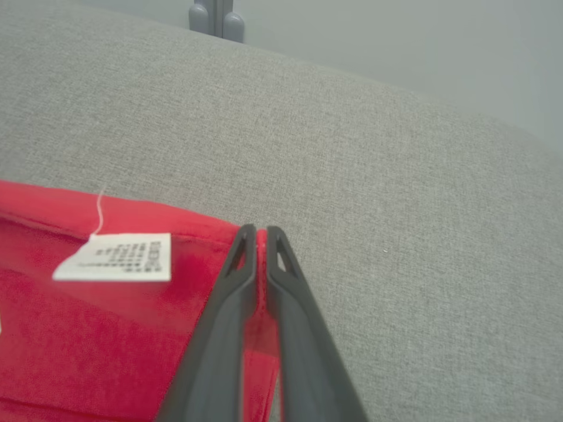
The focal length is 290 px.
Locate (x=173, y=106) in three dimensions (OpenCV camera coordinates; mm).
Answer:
(-86, -83, 221)

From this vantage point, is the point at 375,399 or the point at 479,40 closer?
the point at 375,399

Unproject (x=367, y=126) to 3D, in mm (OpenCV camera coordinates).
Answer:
(76, -75, 265)

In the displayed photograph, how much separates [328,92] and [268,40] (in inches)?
13.82

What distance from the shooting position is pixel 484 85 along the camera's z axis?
55.1 centimetres

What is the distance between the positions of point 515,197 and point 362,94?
6.43 inches

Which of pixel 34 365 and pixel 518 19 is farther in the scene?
pixel 518 19

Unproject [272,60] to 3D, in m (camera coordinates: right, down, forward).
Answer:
(-0.009, -0.152, 0.290)

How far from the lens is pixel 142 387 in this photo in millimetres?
134

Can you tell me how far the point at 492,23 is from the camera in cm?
46.5

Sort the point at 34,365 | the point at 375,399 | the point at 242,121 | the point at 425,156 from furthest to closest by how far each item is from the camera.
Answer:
the point at 425,156, the point at 242,121, the point at 375,399, the point at 34,365

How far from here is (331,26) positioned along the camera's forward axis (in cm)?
51.2

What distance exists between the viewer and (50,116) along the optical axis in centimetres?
19.1

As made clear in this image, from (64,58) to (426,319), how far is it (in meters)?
0.34

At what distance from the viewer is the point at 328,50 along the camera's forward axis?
1.801 feet

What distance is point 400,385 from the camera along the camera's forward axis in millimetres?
171

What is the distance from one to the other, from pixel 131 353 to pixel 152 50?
25.4 centimetres

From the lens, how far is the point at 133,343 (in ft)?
0.46

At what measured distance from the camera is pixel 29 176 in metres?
0.17

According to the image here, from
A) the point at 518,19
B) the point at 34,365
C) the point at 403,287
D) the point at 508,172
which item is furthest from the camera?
the point at 518,19

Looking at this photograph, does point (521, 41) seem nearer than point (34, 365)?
No

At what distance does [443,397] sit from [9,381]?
0.760ft

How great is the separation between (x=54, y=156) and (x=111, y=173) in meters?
0.04
